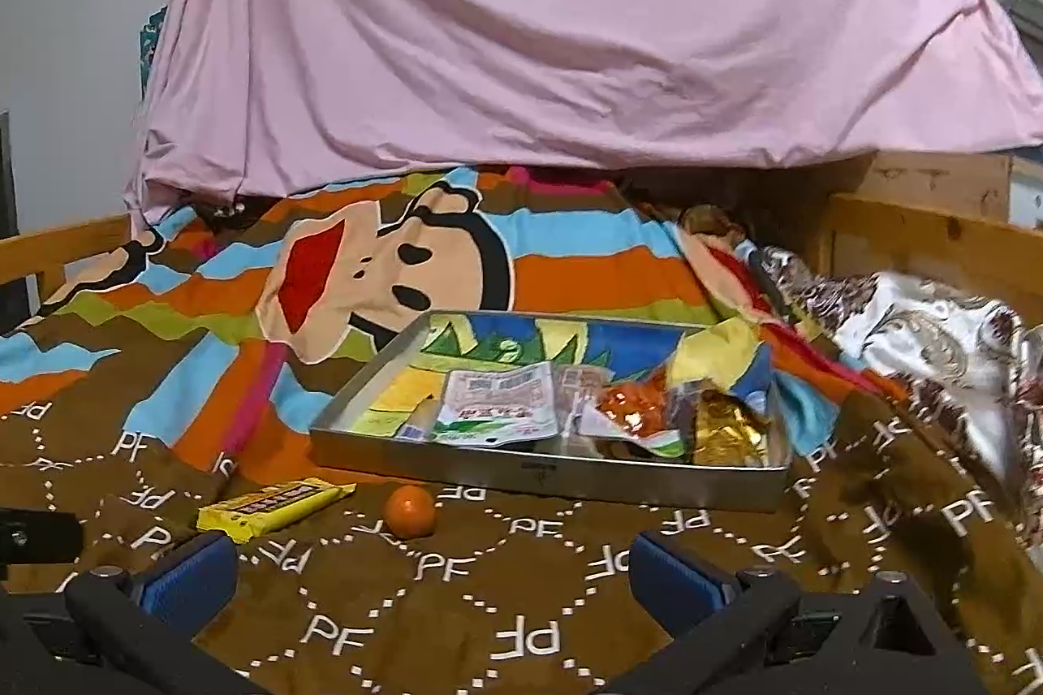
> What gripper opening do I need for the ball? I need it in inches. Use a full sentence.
The breadth of the ball is about 1.3 in.
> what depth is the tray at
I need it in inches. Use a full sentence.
The tray has a depth from the camera of 15.5 in.
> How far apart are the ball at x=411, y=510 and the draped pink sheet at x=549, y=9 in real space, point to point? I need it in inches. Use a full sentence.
In the real scene, the ball and the draped pink sheet are separated by 29.8 in, point to point.
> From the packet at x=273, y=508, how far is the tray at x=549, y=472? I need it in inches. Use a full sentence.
The real-world distance between the packet and the tray is approximately 7.1 in.
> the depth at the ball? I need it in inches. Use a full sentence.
Seen from the camera, the ball lies at a depth of 14.5 in.
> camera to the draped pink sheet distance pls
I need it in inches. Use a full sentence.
The camera is separated from the draped pink sheet by 29.6 in.
